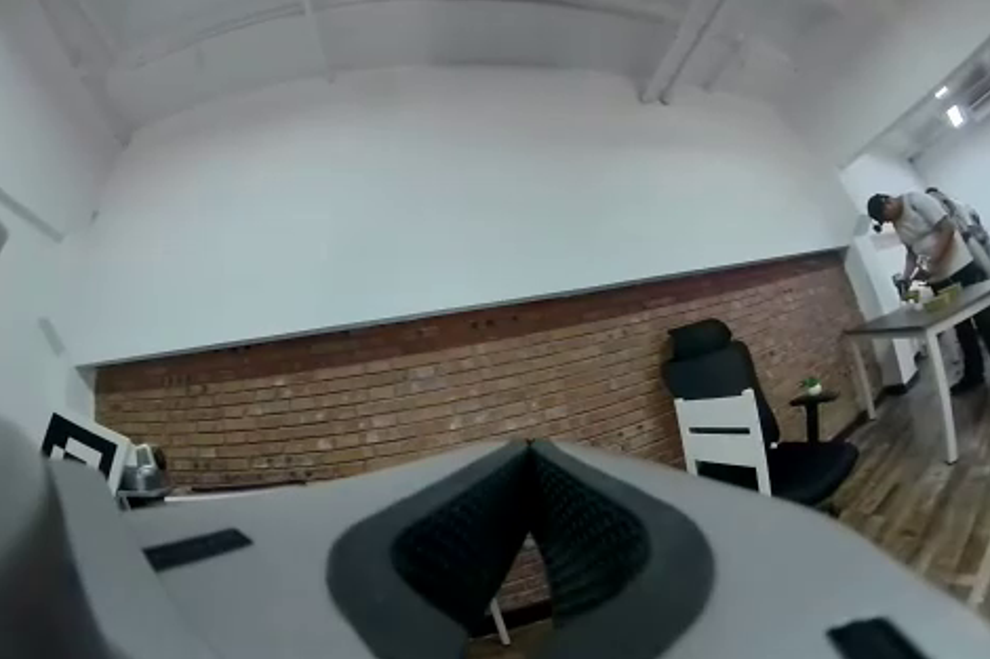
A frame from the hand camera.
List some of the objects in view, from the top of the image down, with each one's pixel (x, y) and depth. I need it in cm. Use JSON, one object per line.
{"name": "black office chair", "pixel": [704, 361], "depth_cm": 142.3}
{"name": "white chair", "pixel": [715, 430], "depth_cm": 99.4}

